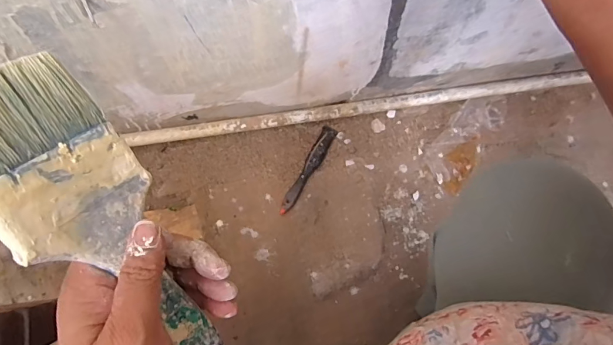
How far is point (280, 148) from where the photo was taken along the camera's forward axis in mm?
682

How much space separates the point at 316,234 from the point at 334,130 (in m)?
0.189

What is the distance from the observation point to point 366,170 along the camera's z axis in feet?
2.217

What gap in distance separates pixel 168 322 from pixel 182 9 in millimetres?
305

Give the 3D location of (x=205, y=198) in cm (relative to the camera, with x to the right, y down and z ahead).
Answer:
(-17.4, 4.4, 65.8)

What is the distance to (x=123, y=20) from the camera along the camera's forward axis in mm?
384

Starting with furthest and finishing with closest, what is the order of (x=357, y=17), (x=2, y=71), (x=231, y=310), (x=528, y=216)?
(x=357, y=17) → (x=528, y=216) → (x=231, y=310) → (x=2, y=71)

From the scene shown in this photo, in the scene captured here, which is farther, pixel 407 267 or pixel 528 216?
pixel 407 267

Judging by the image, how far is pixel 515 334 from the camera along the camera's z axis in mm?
251

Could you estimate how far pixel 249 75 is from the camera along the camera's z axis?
20.61 inches

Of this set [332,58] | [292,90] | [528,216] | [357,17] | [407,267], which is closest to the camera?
[528,216]

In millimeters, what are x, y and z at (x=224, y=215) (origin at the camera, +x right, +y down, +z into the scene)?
(-141, 73, 654)

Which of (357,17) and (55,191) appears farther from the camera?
(357,17)

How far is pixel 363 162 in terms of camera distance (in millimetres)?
676

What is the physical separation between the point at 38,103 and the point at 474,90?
24.86 inches

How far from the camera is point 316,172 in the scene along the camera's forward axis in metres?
0.672

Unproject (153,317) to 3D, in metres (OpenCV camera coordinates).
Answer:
(-0.076, 0.071, 0.189)

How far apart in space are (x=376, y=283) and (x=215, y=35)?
17.88 inches

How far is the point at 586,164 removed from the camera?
72.5 cm

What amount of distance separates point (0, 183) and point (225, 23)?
0.992 feet

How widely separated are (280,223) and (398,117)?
0.289 meters

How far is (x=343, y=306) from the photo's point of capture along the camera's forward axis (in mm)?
627
